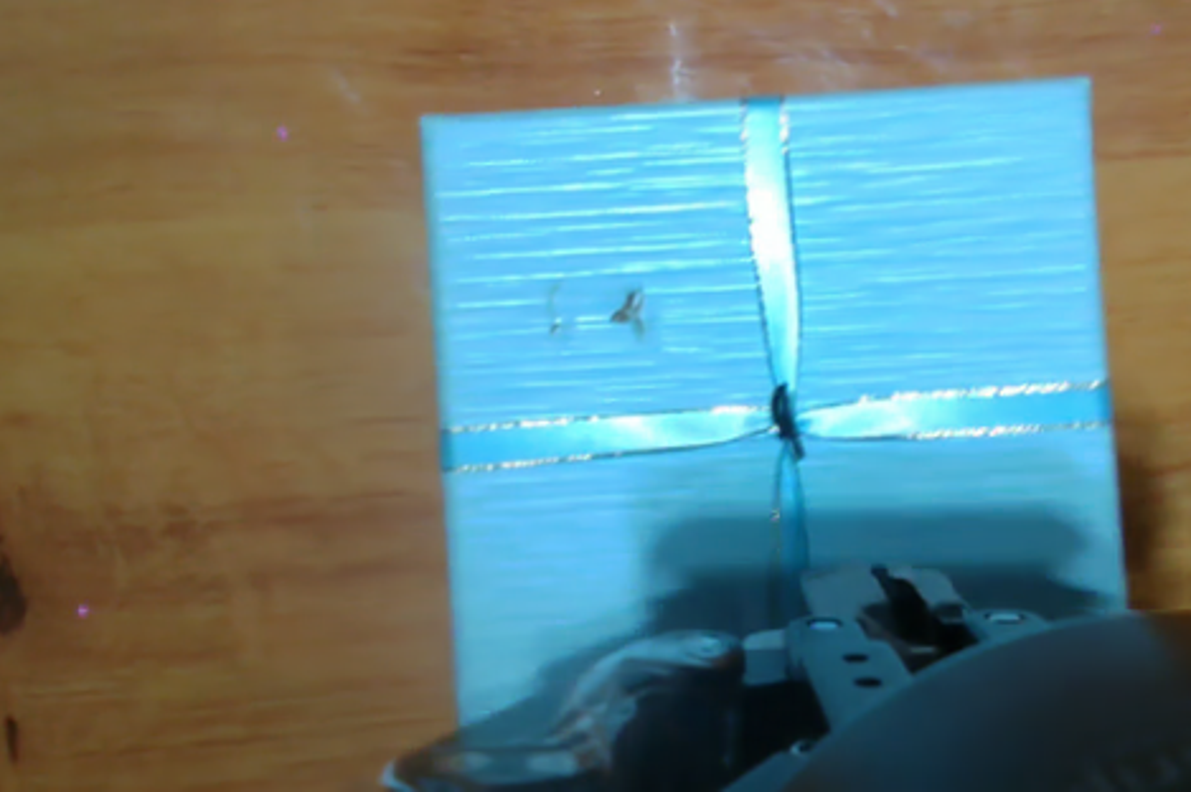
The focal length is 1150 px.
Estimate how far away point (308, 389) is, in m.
0.336
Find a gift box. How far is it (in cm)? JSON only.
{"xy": [773, 374], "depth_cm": 25.5}
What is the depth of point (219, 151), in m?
0.337
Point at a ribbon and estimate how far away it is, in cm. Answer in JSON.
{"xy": [1032, 407], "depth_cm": 25.4}
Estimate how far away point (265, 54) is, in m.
0.337
